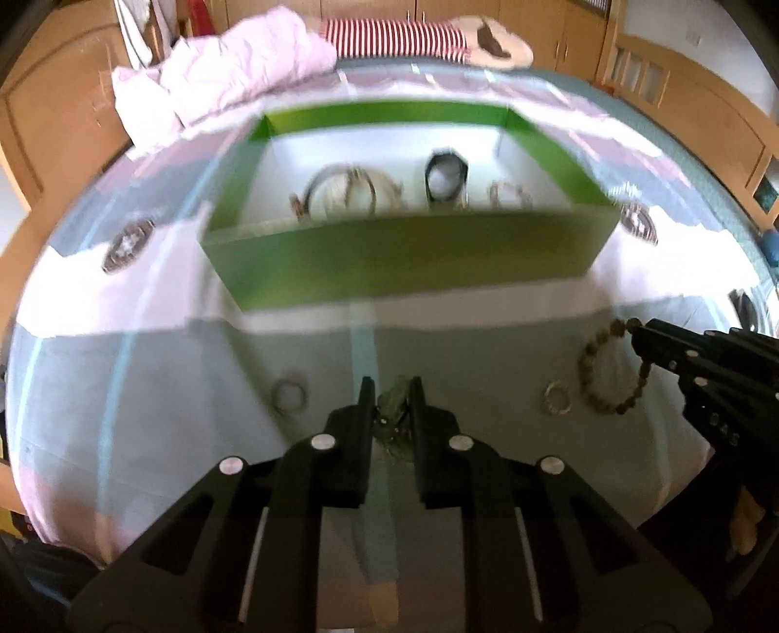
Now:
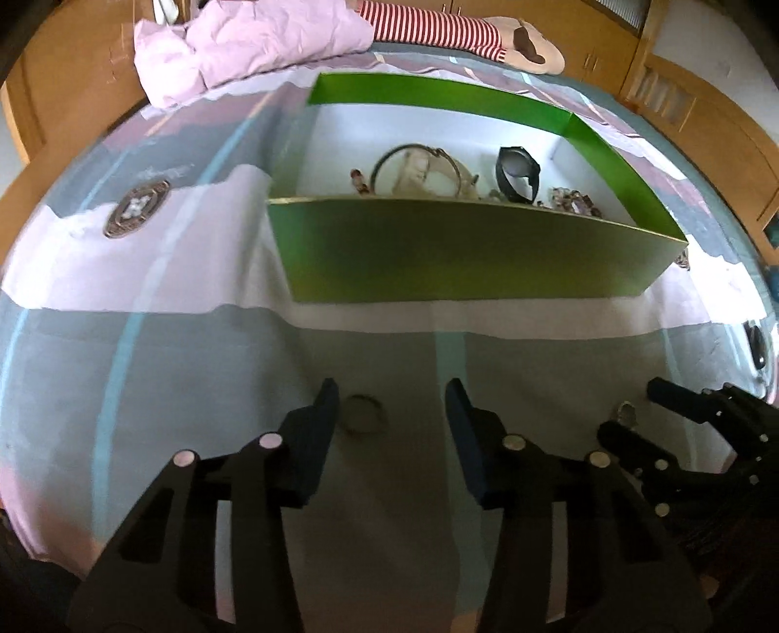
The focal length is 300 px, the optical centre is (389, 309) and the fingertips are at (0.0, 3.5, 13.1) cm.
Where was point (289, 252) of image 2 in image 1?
[226, 275]
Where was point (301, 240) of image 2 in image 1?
[233, 265]
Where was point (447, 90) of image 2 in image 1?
[386, 107]
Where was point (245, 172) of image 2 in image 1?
[205, 209]
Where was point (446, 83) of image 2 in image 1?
[385, 101]
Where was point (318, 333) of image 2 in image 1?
[258, 335]
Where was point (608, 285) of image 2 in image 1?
[541, 269]
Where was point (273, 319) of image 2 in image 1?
[225, 327]
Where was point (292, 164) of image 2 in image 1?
[233, 200]
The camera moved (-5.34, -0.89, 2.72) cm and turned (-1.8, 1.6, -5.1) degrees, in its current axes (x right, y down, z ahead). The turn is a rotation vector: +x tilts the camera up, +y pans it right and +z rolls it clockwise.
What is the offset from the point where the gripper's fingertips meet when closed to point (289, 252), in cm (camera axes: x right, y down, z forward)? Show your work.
Match in image 1: (226, 275)
Lens distortion: too large to triangulate
Depth ~ 12.4 cm
Right of the camera ~ -4.3 cm
Down from the camera ~ -2.4 cm
From the fingertips = (right, down, depth) - fingertips = (-4.3, -2.4, 12.4) - (0.0, 3.5, 13.1) = (-4.3, -5.9, -0.7) cm
Between the fingers? no
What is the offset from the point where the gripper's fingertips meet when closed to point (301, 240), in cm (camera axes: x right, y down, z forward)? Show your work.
Match in image 1: (233, 265)
Lens distortion: too large to triangulate
Depth ~ 11.9 cm
Right of the camera ~ -3.7 cm
Down from the camera ~ -2.9 cm
From the fingertips = (right, down, depth) - fingertips = (-3.7, -2.9, 11.9) - (0.0, 3.5, 13.1) = (-3.7, -6.4, -1.2) cm
Between the fingers? no
